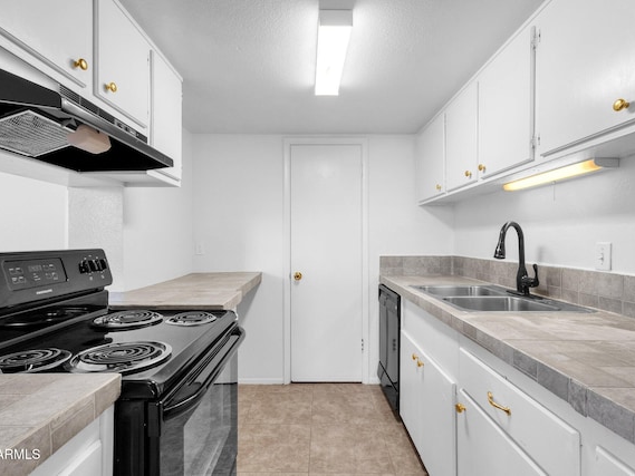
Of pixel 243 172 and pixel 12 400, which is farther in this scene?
pixel 243 172

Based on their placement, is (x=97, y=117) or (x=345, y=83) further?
(x=345, y=83)

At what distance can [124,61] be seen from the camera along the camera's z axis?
55.5 inches

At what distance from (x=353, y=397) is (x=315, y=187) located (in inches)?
70.6

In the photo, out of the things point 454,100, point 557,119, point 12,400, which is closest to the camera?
point 12,400

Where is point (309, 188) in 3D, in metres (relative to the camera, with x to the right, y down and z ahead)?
(-0.07, -0.44, 3.19)

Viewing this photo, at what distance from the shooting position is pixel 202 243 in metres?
3.19

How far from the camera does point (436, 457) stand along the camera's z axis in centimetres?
166

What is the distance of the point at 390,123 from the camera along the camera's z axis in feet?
9.40

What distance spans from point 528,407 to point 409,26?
1513mm

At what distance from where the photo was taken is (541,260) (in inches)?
73.8

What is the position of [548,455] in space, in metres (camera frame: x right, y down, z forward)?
(0.55, 0.52, 0.84)

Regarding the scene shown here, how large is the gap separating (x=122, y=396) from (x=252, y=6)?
4.74ft

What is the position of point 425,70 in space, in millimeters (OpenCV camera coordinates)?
(599, -927, 1965)

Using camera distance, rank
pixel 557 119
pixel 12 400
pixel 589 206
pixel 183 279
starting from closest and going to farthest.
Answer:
pixel 12 400
pixel 557 119
pixel 589 206
pixel 183 279

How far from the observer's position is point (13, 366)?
0.81 meters

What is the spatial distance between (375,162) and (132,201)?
6.56 ft

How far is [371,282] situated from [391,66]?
183 cm

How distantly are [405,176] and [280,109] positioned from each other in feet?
4.23

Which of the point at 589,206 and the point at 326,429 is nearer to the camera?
the point at 589,206

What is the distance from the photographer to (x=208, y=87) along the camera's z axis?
7.19 ft

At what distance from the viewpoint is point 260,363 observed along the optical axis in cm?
315

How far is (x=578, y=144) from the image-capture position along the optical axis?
1.19 m
